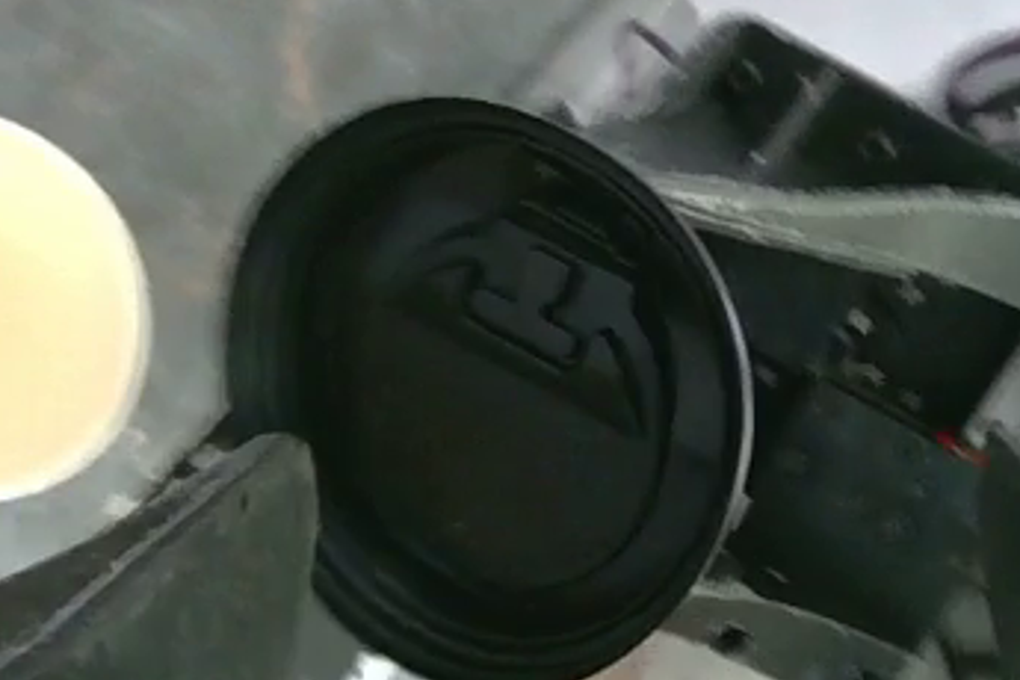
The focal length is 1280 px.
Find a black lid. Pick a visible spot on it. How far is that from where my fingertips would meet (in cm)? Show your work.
Where the fingertips would meet: at (638, 453), depth ≈ 14.9 cm
Black lid: at (483, 326), depth ≈ 20.0 cm
Ahead = object depth - fingertip depth = 20.0 - 14.9 = 5.1 cm
Right of the fingertips ≈ -2.5 cm
Down from the fingertips ≈ -1.3 cm
Straight-line distance = √(ahead² + right² + down²) = √(5.1² + (-2.5)² + (-1.3)²) = 5.8 cm
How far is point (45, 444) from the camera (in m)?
0.302
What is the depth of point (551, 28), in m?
0.723
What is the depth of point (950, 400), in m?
0.277
